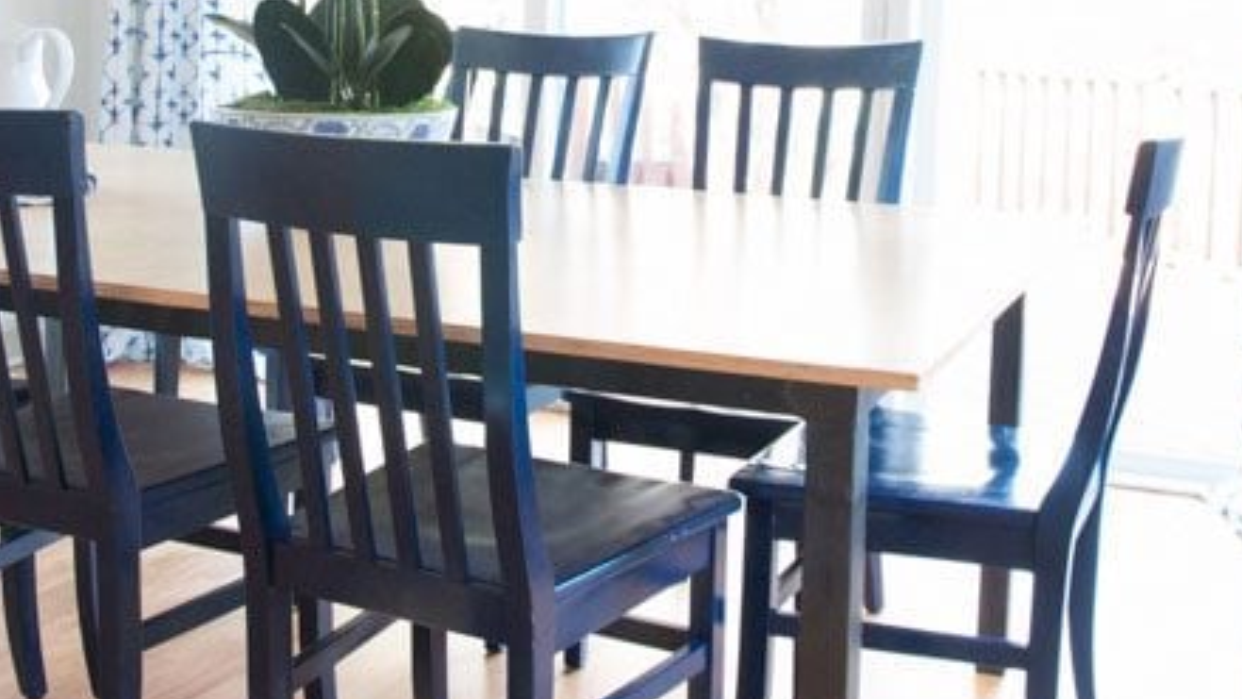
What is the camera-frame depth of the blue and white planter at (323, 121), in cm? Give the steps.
Opposite edges: (219, 121), (454, 121)
Real size parallel to the image plane ≈ 33.2 cm
Size in pixels = 454 - 219 = 235 px
Focal length ≈ 1630 px
Depth = focal length × real size / size in pixels = 1630 × 33.2 / 235 = 230.3 cm
